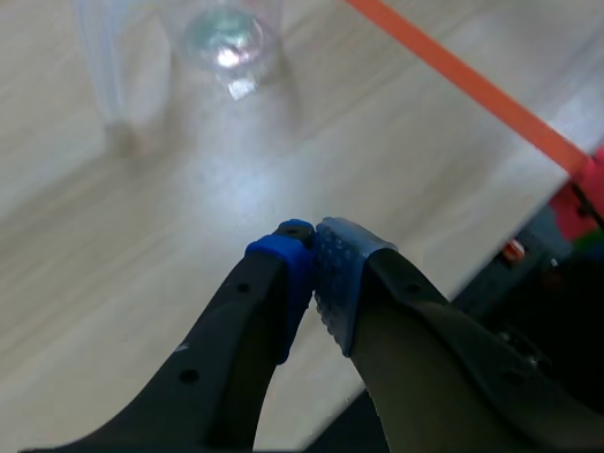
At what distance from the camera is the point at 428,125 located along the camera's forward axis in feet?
0.953

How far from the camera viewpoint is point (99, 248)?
246 millimetres

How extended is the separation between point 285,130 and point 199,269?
102 mm

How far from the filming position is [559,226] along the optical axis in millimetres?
304

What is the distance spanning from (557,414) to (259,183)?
0.219 m

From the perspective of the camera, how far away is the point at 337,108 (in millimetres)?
291

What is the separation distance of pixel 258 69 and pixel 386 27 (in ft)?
0.322

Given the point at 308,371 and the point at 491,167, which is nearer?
the point at 308,371

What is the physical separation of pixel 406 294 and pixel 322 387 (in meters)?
0.150

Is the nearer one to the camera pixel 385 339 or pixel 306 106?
pixel 385 339

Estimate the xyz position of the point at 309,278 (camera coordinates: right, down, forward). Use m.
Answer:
(0.002, 0.014, 0.126)

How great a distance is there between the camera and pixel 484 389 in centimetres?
6.6

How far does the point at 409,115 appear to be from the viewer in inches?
11.51

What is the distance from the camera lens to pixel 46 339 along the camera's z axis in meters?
0.225

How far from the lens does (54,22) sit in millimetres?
308

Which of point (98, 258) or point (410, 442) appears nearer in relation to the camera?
point (410, 442)

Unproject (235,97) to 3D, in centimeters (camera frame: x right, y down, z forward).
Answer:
(-4.3, -8.4, 29.0)

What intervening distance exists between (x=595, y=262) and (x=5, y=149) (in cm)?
37.7

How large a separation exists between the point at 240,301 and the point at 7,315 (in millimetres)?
201

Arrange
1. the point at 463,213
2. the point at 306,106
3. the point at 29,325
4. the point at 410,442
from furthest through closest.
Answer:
the point at 306,106 → the point at 463,213 → the point at 29,325 → the point at 410,442

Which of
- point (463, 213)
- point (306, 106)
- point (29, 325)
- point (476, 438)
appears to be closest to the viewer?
point (476, 438)

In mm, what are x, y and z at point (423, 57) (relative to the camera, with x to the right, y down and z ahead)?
(83, -116, 312)

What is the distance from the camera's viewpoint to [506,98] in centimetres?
30.2
